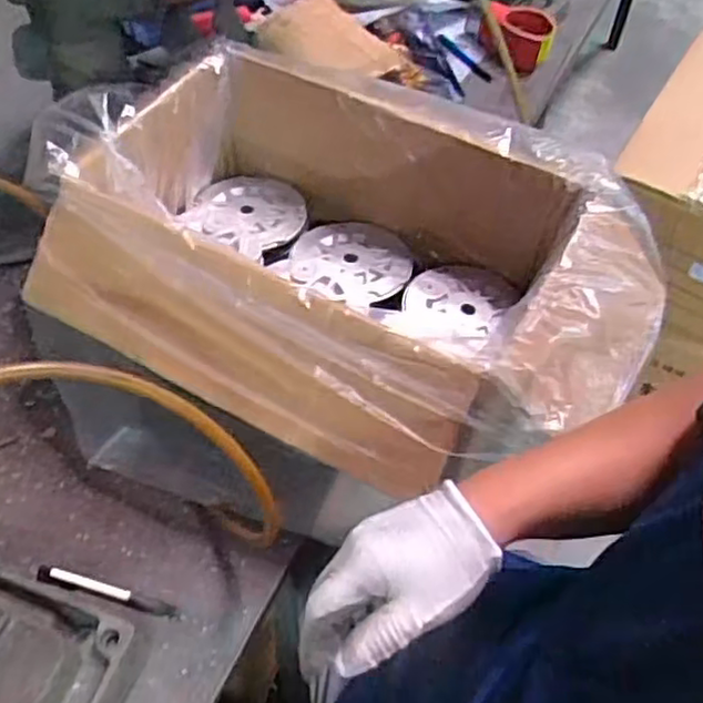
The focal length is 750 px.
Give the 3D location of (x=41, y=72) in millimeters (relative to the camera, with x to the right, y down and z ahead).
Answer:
(-395, -356, 961)

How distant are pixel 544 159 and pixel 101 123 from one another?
0.430 meters

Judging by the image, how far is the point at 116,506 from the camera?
74.8 centimetres

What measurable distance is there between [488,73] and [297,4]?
0.974ft

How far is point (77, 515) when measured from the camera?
29.14 inches

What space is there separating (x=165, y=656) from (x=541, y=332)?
0.430m

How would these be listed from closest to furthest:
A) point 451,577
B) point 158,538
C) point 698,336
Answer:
point 451,577
point 158,538
point 698,336

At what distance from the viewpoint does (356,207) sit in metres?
0.884

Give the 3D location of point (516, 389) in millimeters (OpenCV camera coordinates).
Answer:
(127, 29, 579)

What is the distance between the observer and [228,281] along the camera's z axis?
25.15 inches

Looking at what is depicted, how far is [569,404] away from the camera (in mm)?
610

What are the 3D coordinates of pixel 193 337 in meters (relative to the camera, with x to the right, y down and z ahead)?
(-0.138, -0.012, 0.657)

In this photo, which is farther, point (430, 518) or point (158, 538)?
point (158, 538)

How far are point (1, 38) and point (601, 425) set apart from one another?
133.7cm

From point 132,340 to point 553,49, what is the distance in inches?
31.87

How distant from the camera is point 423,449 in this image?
0.599 meters

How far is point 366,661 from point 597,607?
0.137m

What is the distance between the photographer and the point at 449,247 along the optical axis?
856 mm

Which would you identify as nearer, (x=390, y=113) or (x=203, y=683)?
(x=203, y=683)

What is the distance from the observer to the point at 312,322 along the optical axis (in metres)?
0.614

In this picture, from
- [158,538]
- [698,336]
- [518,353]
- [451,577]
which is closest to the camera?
[451,577]

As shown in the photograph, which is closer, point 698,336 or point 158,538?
point 158,538

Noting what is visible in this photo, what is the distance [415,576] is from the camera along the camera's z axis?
1.407 ft
